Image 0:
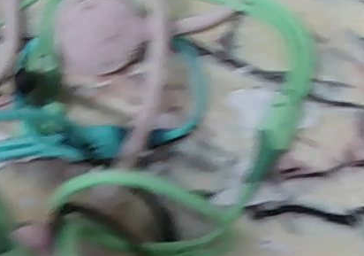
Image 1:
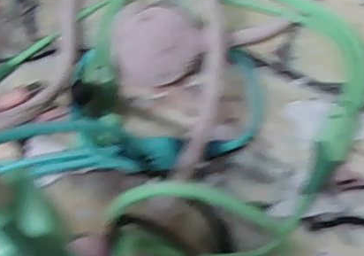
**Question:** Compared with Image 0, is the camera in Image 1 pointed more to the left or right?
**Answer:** Left.

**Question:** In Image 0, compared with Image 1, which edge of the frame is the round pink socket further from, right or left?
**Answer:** Right.

